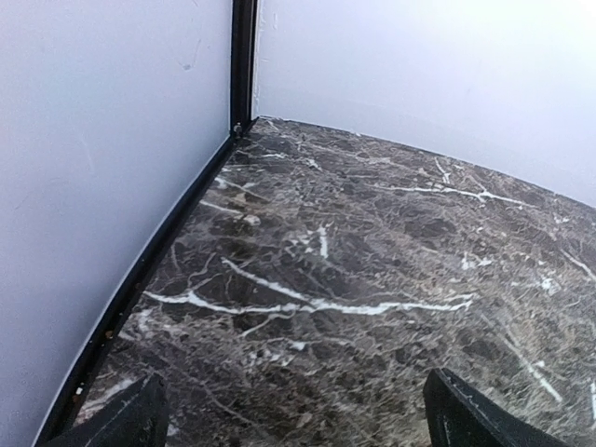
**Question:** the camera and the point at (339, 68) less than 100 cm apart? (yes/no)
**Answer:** yes

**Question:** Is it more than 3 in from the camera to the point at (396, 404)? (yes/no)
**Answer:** yes

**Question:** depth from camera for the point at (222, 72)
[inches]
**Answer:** about 16.7 in

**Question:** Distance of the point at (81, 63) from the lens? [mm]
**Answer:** about 169 mm

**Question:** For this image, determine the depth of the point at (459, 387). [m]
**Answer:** about 0.073 m

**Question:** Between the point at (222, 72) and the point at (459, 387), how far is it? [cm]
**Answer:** about 46.6 cm

